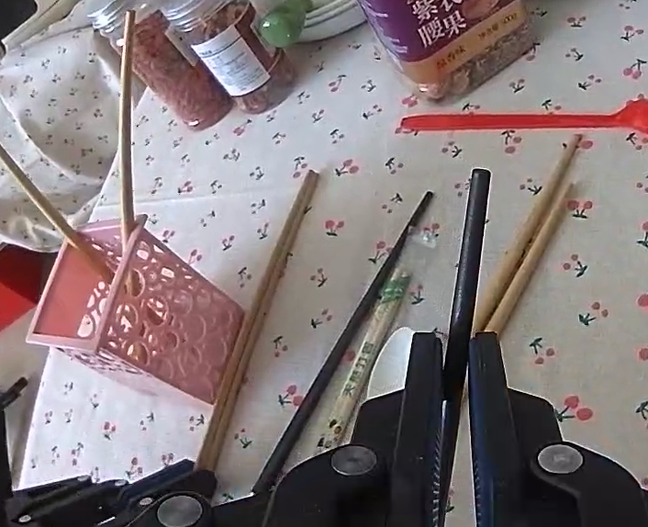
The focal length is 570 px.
Which is nearer to us in this shot, pixel (527, 63) or pixel (607, 158)?
pixel (607, 158)
How far does pixel (401, 94) lie from the point of view of this shot?
about 15 in
Estimate depth: pixel (215, 101).
about 18 in
Measured from the camera, is pixel (425, 183) farther than pixel (599, 370)? (Y/N)
Y
What is the distance between the camera and pixel (385, 93)?
about 15 in
Next, the distance between pixel (215, 101) and pixel (599, 370).
about 15 in
